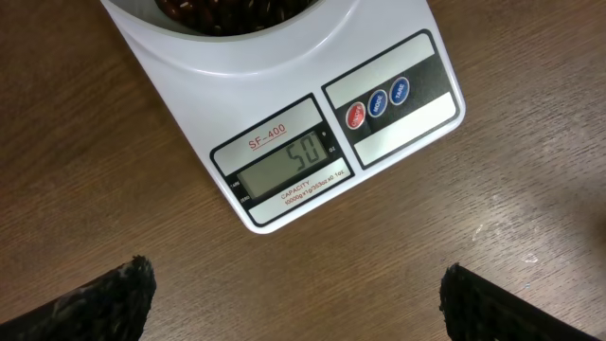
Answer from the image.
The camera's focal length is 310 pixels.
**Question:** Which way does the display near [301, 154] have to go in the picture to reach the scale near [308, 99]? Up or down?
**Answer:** up

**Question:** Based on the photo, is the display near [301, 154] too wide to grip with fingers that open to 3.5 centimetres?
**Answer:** no

